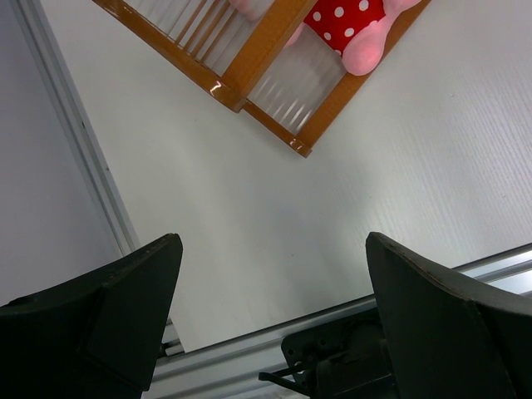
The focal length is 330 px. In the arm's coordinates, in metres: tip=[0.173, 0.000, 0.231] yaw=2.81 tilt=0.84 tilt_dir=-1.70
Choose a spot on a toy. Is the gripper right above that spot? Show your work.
Toy: at (355, 27)
Going straight down, the gripper lands at: (318, 207)
Error right in the picture ≈ 0.038 m
Error up in the picture ≈ 0.159 m
Picture right, in the arm's axes = (cos(yaw), sin(yaw)) = (cos(2.81), sin(2.81)) = (-0.946, 0.326)
Picture up, in the arm's axes = (-sin(yaw), cos(yaw)) = (-0.326, -0.946)
Move = error right × picture right + error up × picture up = 0.038 × (-0.946, 0.326) + 0.159 × (-0.326, -0.946) = (-0.088, -0.138) m
Target = tip + move = (0.173, 0.000) + (-0.088, -0.138) = (0.085, -0.138) m
Distance to move = √((-0.088)² + (-0.138)²) = 0.164 m
Lined up (within 0.02 m)? 0.164 ≥ 0.02, so no
